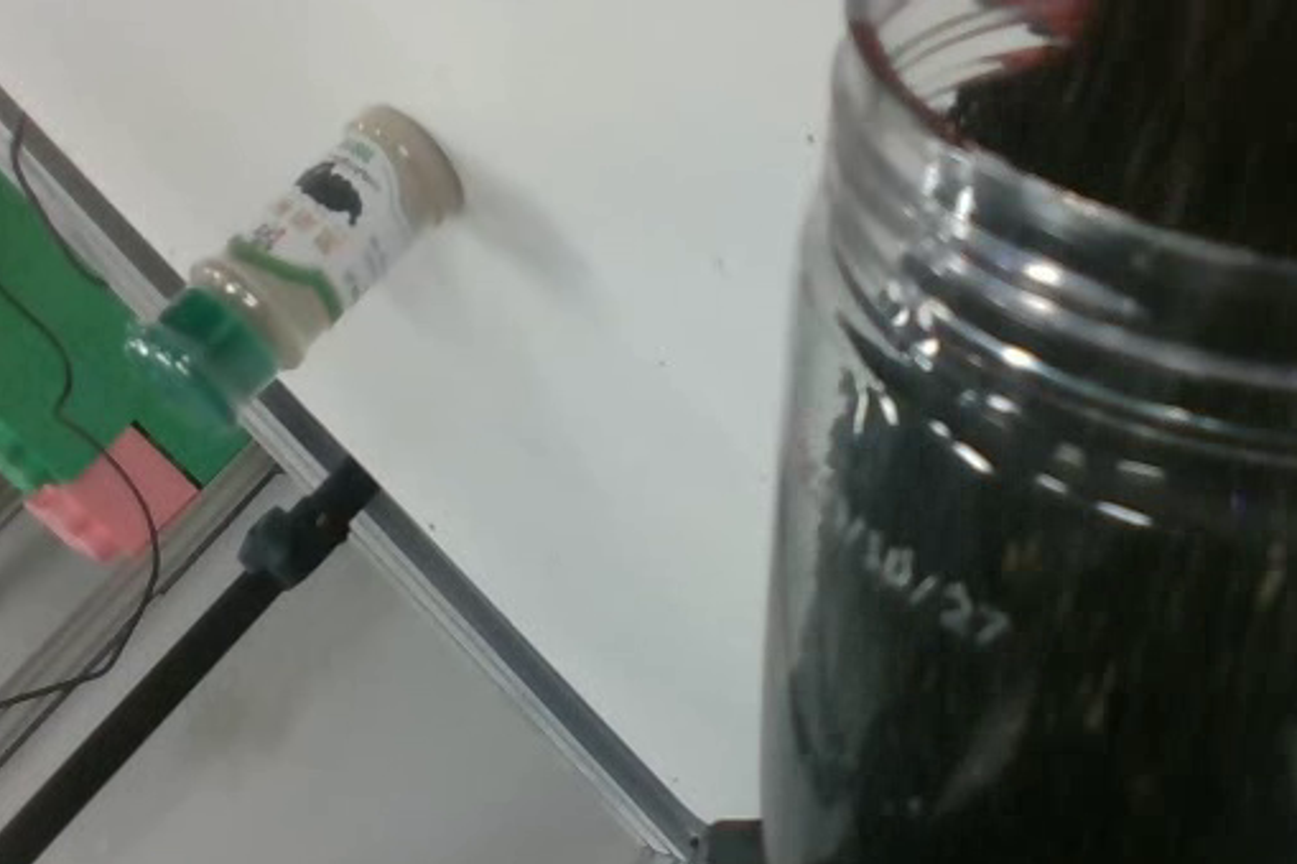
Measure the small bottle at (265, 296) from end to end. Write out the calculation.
True span: about 10.7 cm
Endpoints: (166, 393), (430, 138)
Span in pixels = sqrt((430 - 166)^2 + (393 - 138)^2) = 367 px
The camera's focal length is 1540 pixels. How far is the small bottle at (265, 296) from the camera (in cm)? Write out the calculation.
Depth = focal length * true span / span in pixels = 1540 * 10.7 / 367 = 44.9 cm
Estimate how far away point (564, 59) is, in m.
0.387
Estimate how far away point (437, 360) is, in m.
0.576
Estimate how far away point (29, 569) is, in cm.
262.8
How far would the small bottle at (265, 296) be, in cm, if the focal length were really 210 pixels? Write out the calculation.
Depth = focal length * true span / span in pixels = 210 * 10.7 / 367 = 6.1 cm
